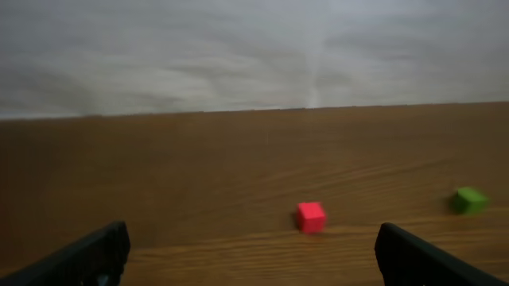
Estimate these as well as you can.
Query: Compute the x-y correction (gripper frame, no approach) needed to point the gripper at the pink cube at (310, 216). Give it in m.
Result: The gripper should go 0.063 metres right and 0.142 metres down.
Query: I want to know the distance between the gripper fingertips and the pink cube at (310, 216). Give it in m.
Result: 0.231 metres from the fingertips.
